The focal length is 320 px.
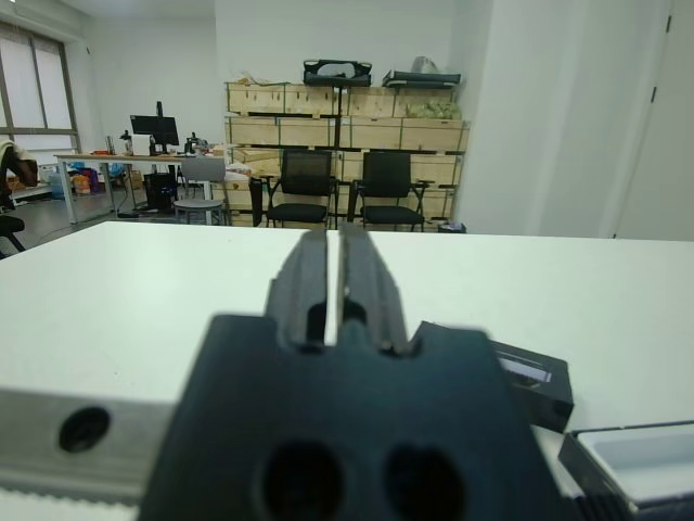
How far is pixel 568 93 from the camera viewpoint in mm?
2082

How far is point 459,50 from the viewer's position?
251.4 cm

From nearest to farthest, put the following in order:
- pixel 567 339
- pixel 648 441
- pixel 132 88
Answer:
pixel 648 441 < pixel 567 339 < pixel 132 88

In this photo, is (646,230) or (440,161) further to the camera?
(440,161)

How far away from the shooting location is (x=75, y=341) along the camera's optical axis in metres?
0.300

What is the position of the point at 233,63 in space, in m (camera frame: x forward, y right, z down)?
(2.814, -0.857, -1.757)

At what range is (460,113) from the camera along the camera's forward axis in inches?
98.29

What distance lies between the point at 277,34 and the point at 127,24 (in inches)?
86.08

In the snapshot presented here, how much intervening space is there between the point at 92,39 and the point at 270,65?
2566mm

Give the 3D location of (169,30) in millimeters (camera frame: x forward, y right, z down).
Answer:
(3587, -1829, -2631)

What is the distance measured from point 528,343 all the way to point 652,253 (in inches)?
19.81

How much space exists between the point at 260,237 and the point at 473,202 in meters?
2.212

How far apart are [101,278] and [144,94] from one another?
4397 mm

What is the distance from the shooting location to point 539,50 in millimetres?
2042

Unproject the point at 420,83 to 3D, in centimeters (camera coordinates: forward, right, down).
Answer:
(249.9, 70.0, -140.6)

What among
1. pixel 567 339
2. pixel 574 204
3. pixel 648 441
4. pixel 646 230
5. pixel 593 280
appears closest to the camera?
pixel 648 441

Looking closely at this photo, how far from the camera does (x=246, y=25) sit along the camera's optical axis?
107.06 inches

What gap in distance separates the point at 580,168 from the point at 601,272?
223.2cm

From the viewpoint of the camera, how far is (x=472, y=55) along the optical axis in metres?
2.285

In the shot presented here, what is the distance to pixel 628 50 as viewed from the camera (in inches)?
75.33

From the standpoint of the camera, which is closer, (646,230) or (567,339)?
(567,339)

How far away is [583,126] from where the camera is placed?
2.107 meters

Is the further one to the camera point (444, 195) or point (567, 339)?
point (444, 195)
